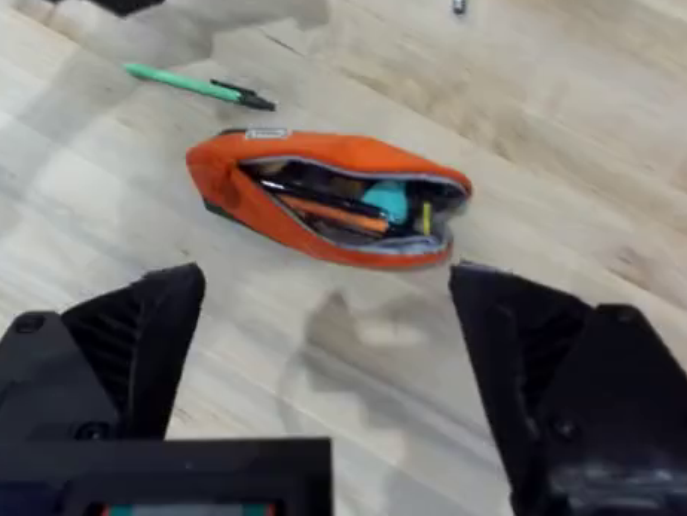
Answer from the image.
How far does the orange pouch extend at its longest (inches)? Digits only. 8.7
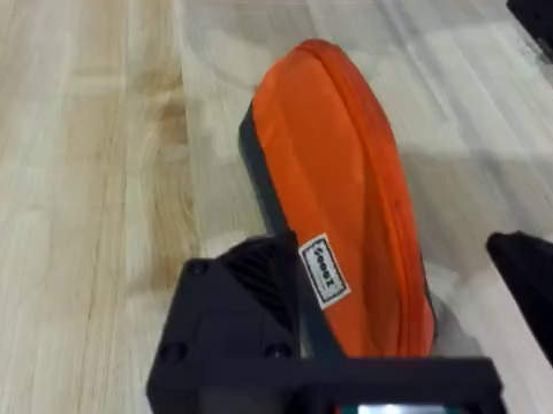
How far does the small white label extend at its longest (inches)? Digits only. 1.5
